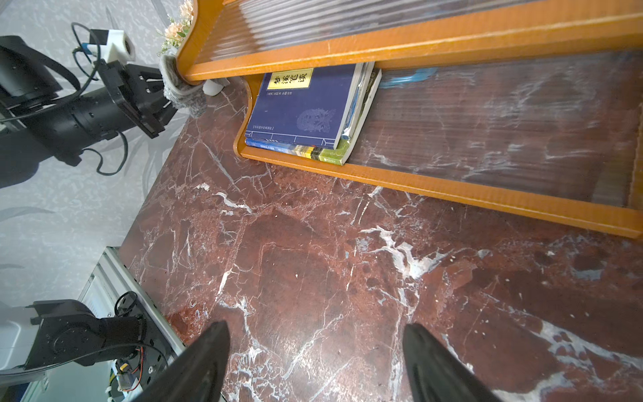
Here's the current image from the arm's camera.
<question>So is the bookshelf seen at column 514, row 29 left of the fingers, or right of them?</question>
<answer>right</answer>
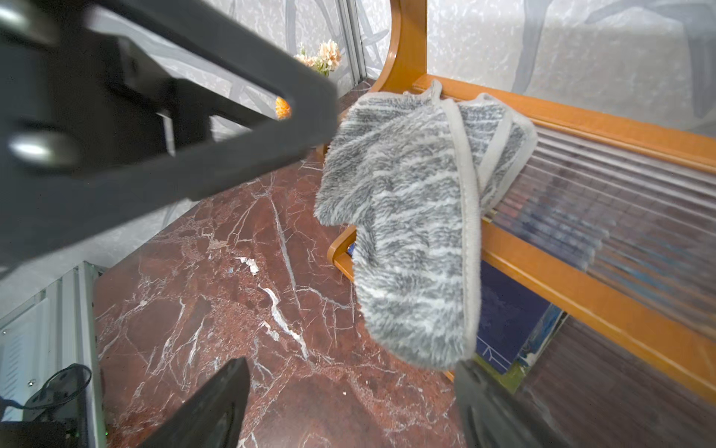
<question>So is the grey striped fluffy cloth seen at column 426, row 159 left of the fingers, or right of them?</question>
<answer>right</answer>
